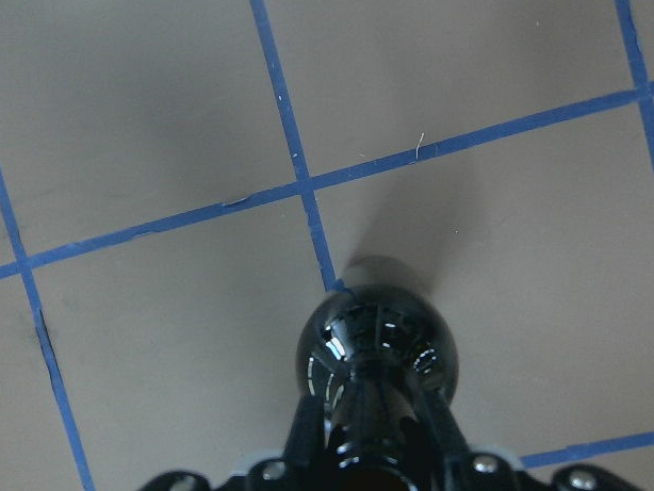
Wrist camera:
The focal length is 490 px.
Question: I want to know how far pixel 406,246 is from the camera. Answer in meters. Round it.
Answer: 0.36 meters

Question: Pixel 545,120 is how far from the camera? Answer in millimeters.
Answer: 337 millimeters

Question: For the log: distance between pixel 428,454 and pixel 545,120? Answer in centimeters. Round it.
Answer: 29 centimeters

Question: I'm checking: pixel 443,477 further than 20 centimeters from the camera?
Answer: no

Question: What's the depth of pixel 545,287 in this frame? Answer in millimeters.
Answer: 348 millimeters

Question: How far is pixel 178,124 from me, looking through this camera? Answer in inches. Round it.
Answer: 15 inches

